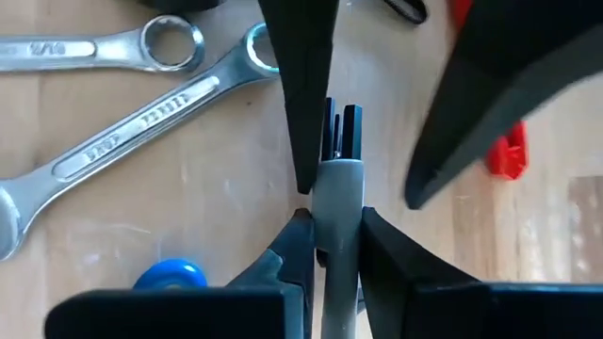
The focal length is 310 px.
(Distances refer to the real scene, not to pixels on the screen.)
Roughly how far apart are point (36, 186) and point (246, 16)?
10.1 cm

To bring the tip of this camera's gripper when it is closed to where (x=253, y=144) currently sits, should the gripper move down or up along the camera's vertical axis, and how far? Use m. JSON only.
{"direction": "up", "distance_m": 0.030}

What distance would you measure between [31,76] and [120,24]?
0.117 ft

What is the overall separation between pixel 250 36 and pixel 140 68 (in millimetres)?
44

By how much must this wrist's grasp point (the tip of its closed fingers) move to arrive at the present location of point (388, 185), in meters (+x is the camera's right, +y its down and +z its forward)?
(0.029, -0.012, 0.039)

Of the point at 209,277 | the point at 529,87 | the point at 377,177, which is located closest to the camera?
the point at 529,87

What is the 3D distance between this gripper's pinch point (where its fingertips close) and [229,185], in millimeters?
47

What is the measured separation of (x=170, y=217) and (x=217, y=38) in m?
0.075

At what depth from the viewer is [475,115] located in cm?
8.4

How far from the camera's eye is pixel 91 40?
0.110 meters

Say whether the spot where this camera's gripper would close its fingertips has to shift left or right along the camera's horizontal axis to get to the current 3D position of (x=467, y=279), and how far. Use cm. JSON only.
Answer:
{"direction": "right", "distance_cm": 2.1}

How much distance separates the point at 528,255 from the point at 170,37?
0.706 ft

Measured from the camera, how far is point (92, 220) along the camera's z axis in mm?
111

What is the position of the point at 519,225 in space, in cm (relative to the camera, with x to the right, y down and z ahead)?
(12.1, 3.1, 17.3)

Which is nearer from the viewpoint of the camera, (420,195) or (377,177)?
(420,195)

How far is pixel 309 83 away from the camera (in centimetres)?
7.9

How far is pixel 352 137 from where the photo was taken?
0.103 metres

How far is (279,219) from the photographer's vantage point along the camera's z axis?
13.2 centimetres

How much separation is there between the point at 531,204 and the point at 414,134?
8.9 centimetres

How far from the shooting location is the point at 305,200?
0.445ft

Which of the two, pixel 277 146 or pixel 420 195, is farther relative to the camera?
pixel 277 146

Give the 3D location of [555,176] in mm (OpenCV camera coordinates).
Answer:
(150, 3, 182)

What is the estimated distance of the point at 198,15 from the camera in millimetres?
123

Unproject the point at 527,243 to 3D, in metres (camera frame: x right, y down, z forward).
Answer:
(0.127, 0.042, 0.174)

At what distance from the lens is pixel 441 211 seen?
157mm

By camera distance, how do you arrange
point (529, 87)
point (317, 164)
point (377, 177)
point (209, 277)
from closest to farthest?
1. point (529, 87)
2. point (317, 164)
3. point (209, 277)
4. point (377, 177)

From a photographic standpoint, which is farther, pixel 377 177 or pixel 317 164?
pixel 377 177
